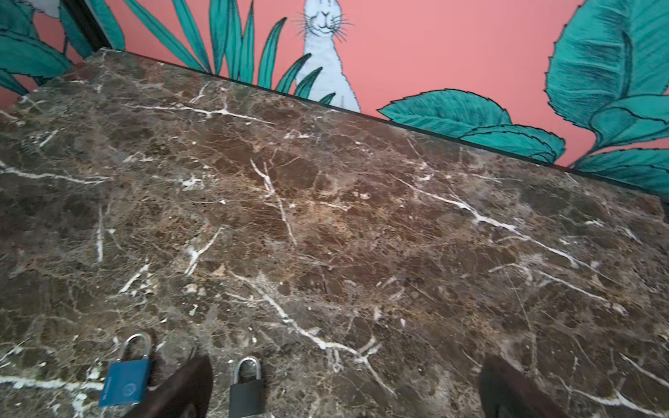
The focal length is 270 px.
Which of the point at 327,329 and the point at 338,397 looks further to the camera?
the point at 327,329

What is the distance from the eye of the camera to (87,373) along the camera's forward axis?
0.278m

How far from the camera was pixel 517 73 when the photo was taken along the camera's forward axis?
16.35 inches

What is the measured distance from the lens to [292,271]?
34.1 centimetres

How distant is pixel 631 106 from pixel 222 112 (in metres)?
0.658

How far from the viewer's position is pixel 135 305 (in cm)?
31.6

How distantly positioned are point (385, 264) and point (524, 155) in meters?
0.366

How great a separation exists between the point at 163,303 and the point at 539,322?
1.456ft

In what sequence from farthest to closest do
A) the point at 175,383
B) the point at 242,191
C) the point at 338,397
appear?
the point at 242,191 > the point at 338,397 > the point at 175,383

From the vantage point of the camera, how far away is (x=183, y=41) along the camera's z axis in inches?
22.94

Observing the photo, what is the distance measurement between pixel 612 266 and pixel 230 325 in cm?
50.1

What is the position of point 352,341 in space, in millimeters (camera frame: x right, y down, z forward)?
(20, 138, 297)

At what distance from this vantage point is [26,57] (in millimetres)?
554

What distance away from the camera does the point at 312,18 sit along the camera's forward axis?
464mm

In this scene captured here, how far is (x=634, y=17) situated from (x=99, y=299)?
72.1cm

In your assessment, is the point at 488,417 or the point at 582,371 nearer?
the point at 488,417

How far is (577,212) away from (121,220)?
66.4cm

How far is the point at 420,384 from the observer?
0.275 m

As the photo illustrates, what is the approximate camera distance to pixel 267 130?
1.595ft

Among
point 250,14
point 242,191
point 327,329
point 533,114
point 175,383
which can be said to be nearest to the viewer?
point 175,383

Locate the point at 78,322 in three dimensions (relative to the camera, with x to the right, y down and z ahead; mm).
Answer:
(-283, 117, 305)

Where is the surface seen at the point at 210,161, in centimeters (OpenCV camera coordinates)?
(-19.7, -7.0, 44.3)
